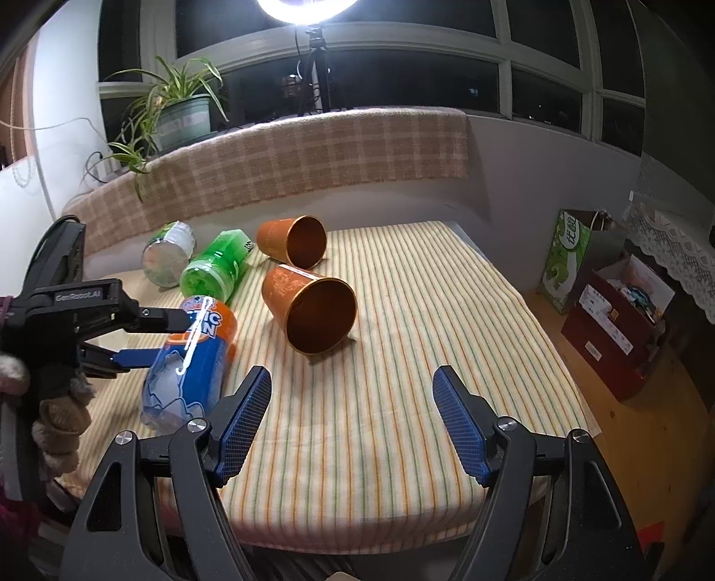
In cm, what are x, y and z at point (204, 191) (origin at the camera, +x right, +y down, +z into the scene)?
(-26.1, -18.9, 41.1)

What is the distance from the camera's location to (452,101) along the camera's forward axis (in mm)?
977

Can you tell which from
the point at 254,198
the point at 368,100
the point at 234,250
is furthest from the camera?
the point at 368,100

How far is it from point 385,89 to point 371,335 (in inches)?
45.83

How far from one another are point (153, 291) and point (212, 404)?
29.7 centimetres

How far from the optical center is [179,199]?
0.412 m

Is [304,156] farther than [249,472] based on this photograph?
Yes

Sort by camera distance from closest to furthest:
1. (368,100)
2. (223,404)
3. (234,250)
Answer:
(223,404) → (234,250) → (368,100)

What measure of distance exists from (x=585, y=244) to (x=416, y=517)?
619 mm

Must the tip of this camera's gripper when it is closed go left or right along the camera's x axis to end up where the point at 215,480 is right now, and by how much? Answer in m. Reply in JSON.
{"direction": "left", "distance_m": 0.039}

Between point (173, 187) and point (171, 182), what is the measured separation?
1.0cm

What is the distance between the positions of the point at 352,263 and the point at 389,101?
3.375 feet

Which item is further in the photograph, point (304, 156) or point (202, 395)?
point (304, 156)

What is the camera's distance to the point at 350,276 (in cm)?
34.4

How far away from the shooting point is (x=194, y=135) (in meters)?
0.450

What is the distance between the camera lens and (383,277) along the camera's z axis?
1.100 ft

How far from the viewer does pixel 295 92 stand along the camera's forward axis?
73.6 centimetres

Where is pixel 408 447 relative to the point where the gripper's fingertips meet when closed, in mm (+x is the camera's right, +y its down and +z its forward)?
(39, 69, 42)

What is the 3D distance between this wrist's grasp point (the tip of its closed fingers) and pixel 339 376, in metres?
0.104

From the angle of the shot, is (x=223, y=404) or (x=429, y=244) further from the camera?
(x=429, y=244)

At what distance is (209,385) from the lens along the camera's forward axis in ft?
0.601

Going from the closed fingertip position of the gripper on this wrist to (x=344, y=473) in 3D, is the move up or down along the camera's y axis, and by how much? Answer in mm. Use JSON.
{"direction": "down", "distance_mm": 84}

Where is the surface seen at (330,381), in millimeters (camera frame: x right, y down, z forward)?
(-18, 71, 225)

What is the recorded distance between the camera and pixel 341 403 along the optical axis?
206 millimetres

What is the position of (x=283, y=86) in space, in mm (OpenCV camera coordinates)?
(-235, -718, 714)

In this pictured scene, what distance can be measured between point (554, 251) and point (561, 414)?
1.832 ft

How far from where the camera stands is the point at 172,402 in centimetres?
15.0
